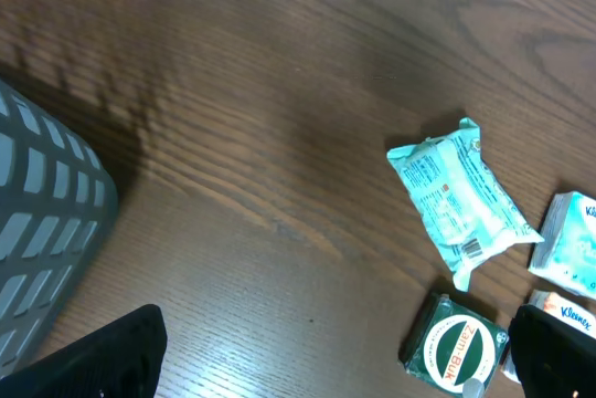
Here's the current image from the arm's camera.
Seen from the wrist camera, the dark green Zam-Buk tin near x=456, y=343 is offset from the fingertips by 9.2 cm to the right.
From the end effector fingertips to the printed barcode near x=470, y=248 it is 20.6 cm.
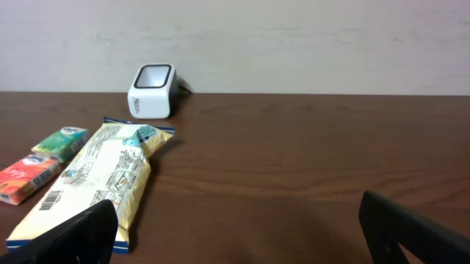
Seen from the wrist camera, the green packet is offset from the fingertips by 28.1 cm to the left.
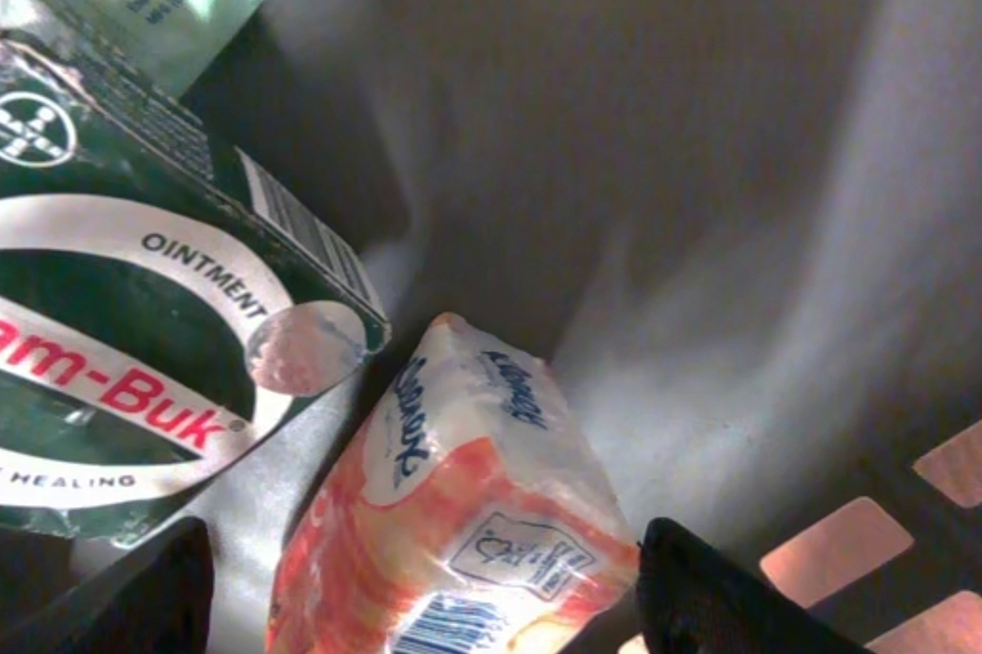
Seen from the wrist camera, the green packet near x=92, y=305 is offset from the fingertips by 3.8 cm to the left.
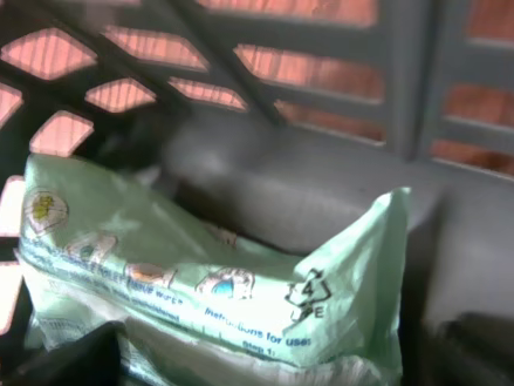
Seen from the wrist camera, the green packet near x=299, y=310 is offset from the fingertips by 0.5 cm to the right.
